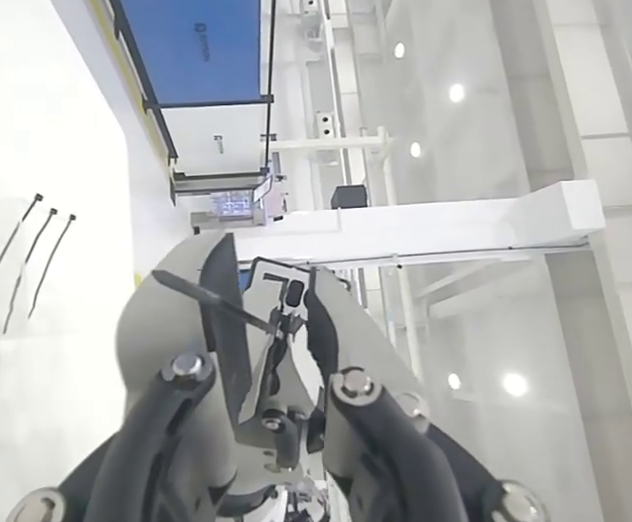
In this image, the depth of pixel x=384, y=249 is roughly 2.87 metres.
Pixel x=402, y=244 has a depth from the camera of 2.86 metres.
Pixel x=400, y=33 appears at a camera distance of 4.53 metres.
